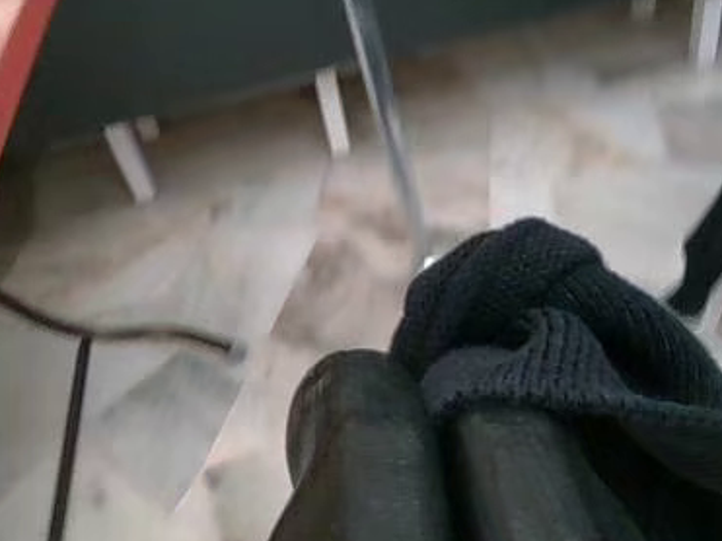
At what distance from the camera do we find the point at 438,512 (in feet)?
0.209

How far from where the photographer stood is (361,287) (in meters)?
1.234

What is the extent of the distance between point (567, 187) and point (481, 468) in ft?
4.308

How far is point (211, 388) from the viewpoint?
3.711ft

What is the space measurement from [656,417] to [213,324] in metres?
1.184

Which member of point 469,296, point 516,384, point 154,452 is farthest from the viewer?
point 154,452

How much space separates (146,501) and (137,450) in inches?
3.48

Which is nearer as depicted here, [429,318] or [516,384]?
[516,384]

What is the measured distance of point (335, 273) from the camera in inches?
49.88

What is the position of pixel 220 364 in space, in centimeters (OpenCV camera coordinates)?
(-20.5, 14.0, 116.1)

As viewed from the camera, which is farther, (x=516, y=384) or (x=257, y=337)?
(x=257, y=337)

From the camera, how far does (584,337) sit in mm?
90

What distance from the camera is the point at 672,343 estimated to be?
9.4 cm

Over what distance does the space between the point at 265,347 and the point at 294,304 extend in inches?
3.65

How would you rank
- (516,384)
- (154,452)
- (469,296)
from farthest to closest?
(154,452) → (469,296) → (516,384)

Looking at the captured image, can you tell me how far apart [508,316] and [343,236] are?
1242 millimetres

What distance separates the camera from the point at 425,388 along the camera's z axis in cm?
8.4

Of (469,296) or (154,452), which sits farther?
(154,452)

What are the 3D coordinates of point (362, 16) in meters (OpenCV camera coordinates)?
(0.002, -0.188, 0.602)

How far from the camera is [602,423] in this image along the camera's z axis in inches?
3.20

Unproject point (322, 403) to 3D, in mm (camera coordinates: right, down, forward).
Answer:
(-4, 14, 81)

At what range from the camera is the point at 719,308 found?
1072mm
